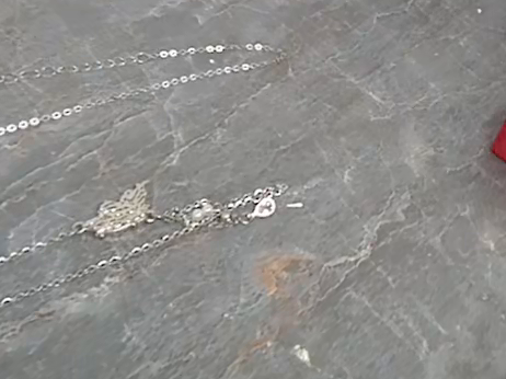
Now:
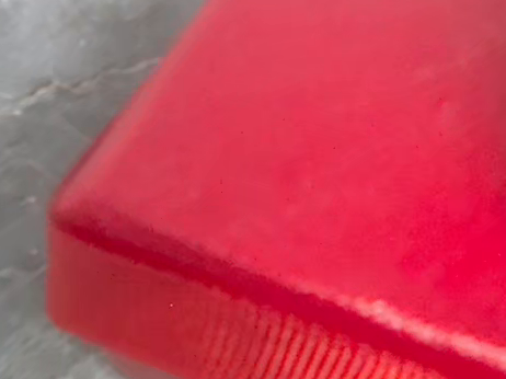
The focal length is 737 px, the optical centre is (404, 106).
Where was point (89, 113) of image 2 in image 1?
out of view
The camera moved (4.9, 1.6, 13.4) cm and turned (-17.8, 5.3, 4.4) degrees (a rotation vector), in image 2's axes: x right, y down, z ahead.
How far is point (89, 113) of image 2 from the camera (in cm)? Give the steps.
Match in image 1: out of view, so can't triangulate
Estimated depth ≈ 11.3 cm
